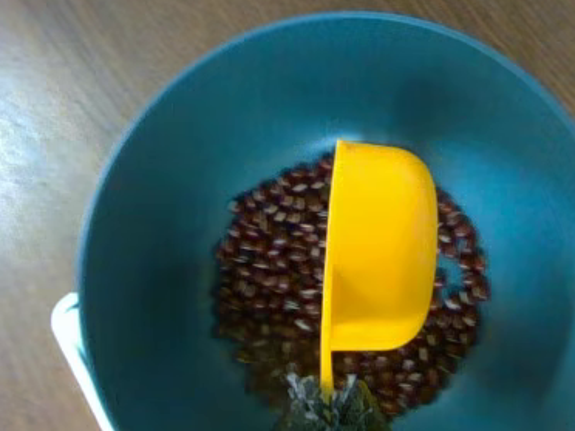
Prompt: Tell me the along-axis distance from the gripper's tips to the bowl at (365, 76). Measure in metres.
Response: About 0.121 metres.

